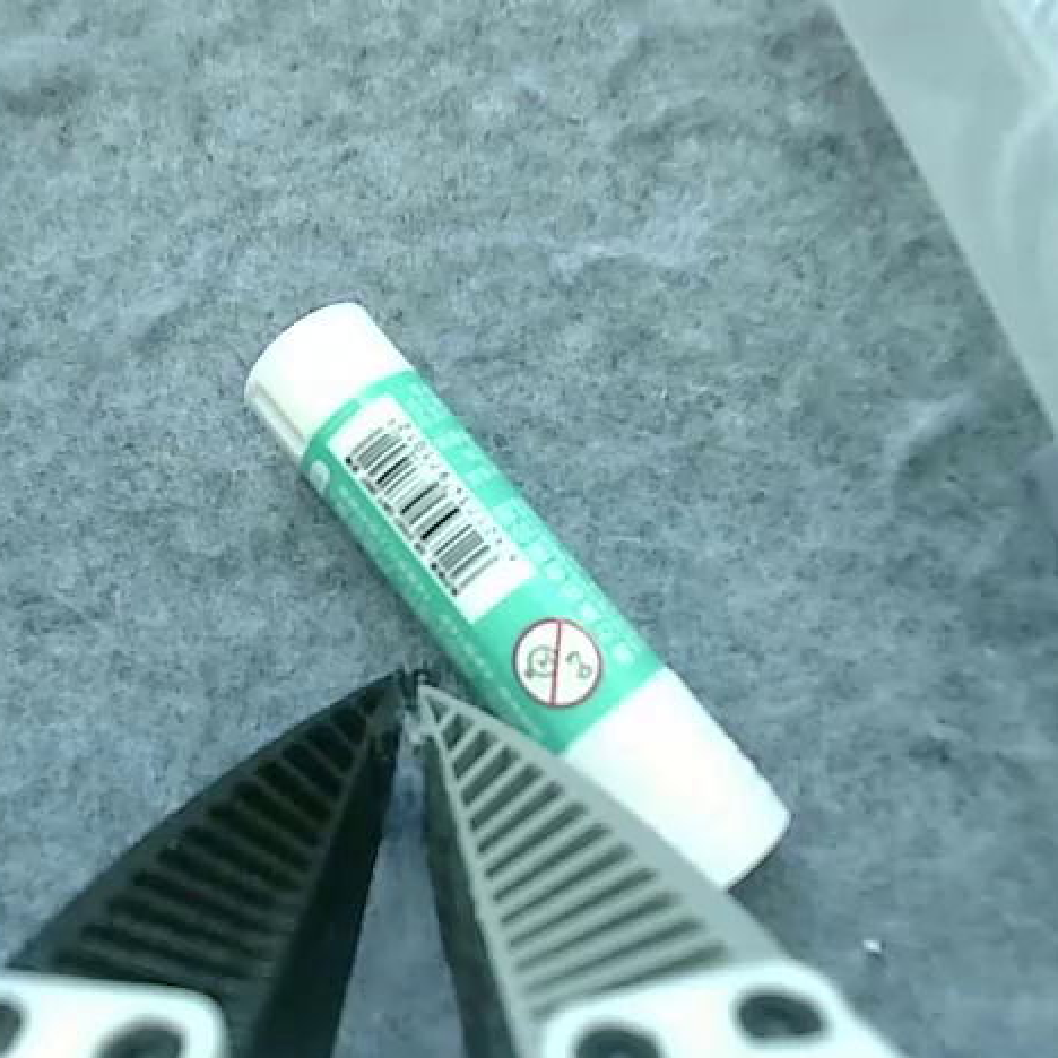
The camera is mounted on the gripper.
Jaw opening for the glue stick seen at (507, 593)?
19 millimetres
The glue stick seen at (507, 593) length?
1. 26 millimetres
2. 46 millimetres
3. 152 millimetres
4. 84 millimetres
4
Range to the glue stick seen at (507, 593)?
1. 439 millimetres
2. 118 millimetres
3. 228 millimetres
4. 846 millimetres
2
